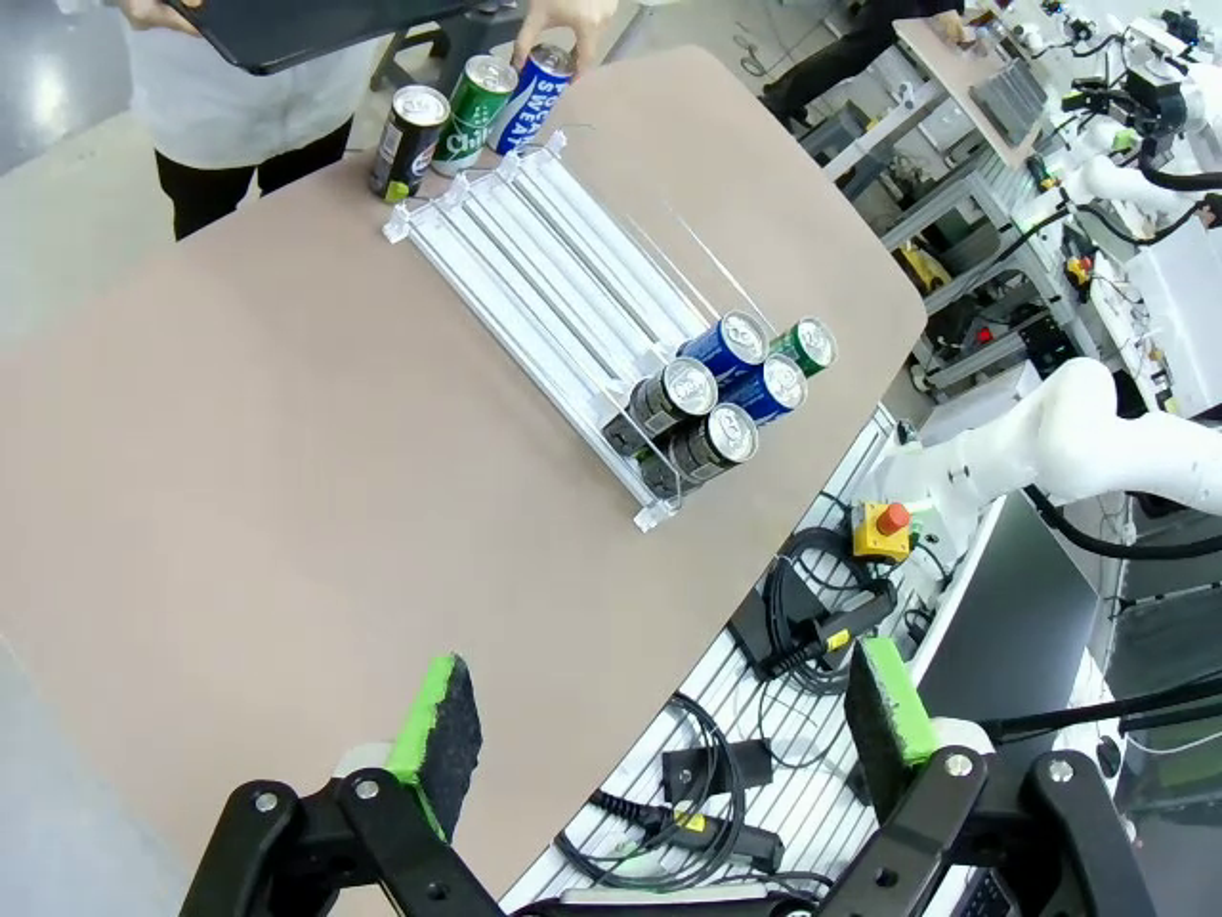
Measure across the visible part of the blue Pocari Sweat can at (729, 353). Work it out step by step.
Physical span: about 5.0 cm
Edges: (710, 327), (743, 373)
Span in pixels = sqrt((743 - 710)^2 + (373 - 327)^2) = 57 px
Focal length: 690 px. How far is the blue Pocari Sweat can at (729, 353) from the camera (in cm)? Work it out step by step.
Distance from the camera = focal length * physical span / span in pixels = 690 * 5.0 / 57 = 60.5 cm
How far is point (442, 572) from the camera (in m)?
0.541
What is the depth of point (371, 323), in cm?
57.4
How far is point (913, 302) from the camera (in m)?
1.024
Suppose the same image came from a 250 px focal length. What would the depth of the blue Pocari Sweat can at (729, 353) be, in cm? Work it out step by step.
Distance from the camera = focal length * physical span / span in pixels = 250 * 5.0 / 57 = 21.9 cm
